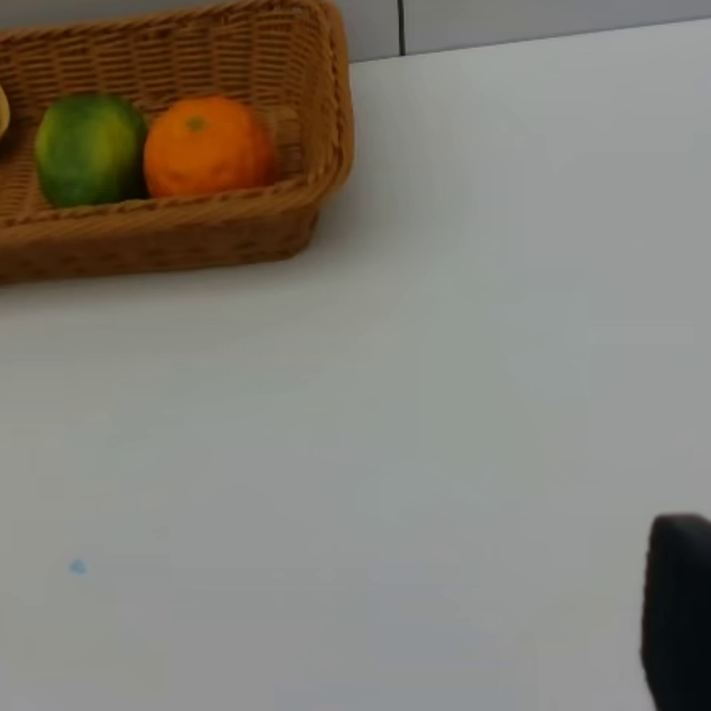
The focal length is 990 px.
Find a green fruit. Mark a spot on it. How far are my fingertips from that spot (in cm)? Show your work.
Where the fingertips would meet: pixel (309, 576), depth ≈ 12.0 cm
Green fruit: pixel (89, 135), depth ≈ 54.2 cm
Forward = object depth − fingertip depth = 54.2 − 12.0 = 42.2 cm
Right of the fingertips ≈ -10.4 cm
Down from the fingertips ≈ -13.3 cm
Straight-line distance = √(forward² + right² + down²) = √(42.2² + (-10.4)² + (-13.3)²) = 45.5 cm
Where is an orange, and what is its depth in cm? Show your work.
Pixel: (211, 145)
Edge pixels: (145, 149), (271, 142)
Span in the image = √((271 − 145)² + (149 − 142)²) = 126 px
Actual span ≈ 6.9 cm
Depth = focal length × actual span ÷ span in the image = 990 × 6.9 ÷ 126 = 54.2 cm
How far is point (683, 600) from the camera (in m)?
0.118
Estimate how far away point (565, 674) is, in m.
0.380
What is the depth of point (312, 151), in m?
0.564
